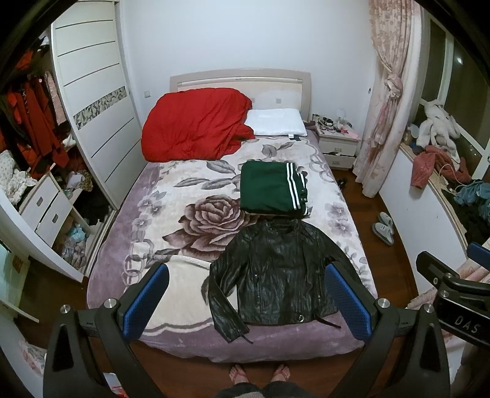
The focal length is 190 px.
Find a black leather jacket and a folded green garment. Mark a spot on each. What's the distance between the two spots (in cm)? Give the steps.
Black leather jacket: at (275, 272), depth ≈ 73.3 cm
Folded green garment: at (269, 186), depth ≈ 91.3 cm
Difference across the image ≈ 36.4 cm
Depth difference = 91.3 - 73.3 = 18.0 cm
Straight-line distance = √(difference across the image² + depth difference²) = √(36.4² + 18.0²) = 40.6 cm
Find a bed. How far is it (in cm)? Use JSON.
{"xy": [122, 260], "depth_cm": 81.7}
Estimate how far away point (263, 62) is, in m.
1.385
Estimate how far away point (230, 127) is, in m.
1.392
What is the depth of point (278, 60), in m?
1.358
